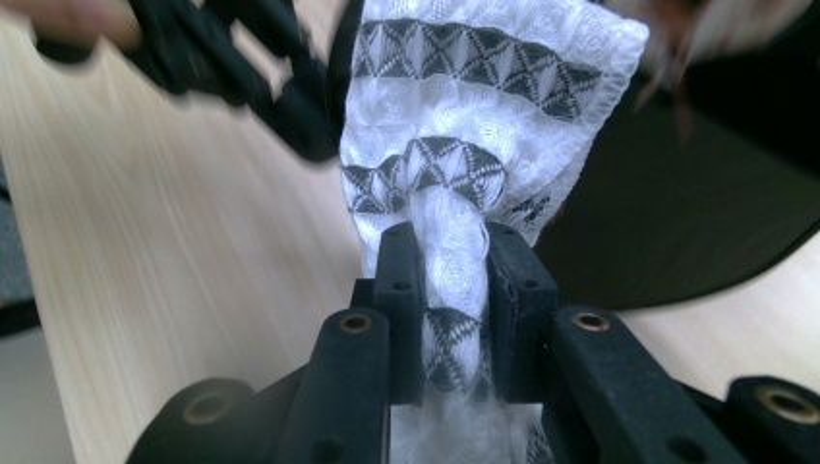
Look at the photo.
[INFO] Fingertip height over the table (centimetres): 13.2
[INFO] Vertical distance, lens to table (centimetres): 23.6
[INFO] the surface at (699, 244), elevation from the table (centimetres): 8.0
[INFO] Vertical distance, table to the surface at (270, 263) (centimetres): 0.0
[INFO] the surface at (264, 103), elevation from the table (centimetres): 10.6
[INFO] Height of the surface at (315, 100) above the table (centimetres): 10.3
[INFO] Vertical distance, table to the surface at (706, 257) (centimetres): 7.4
